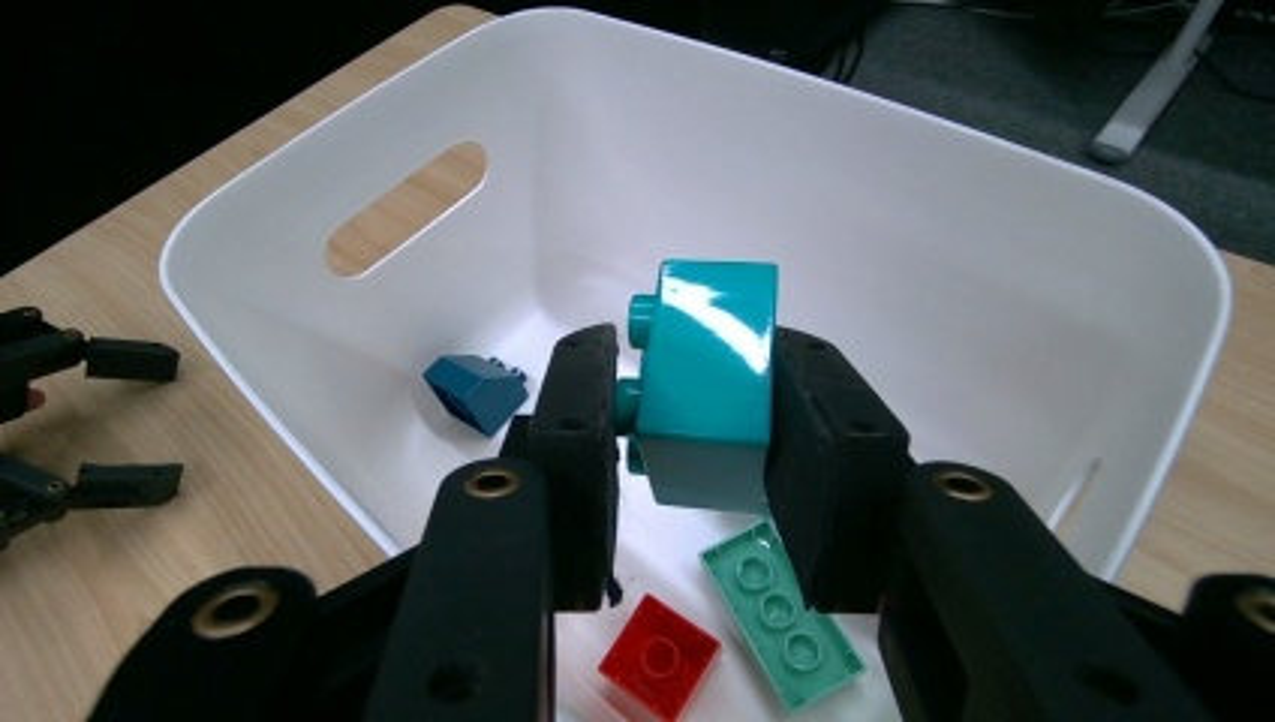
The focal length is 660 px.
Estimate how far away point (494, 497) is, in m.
0.069
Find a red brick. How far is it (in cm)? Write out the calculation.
Position in the image: (657, 660)
Opposite edges: (621, 635), (698, 686)
Apparent span = √((698 - 621)² + (686 - 635)²) = 92 px
Physical span ≈ 3.1 cm
Depth = focal length · physical span / apparent span = 660 · 3.1 / 92 = 22.2 cm
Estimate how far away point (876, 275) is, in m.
0.238
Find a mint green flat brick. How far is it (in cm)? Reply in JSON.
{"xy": [780, 618], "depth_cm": 23.7}
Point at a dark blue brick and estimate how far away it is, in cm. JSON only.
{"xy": [479, 389], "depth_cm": 29.3}
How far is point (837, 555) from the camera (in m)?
0.078
